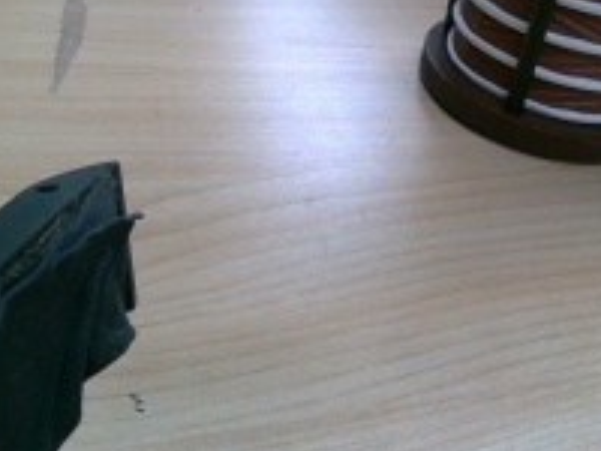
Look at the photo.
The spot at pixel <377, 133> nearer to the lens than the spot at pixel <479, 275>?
no
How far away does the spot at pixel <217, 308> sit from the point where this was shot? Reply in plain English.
It's roughly 17.2 centimetres from the lens.
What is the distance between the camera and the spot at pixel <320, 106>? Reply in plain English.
24.7 centimetres or so.
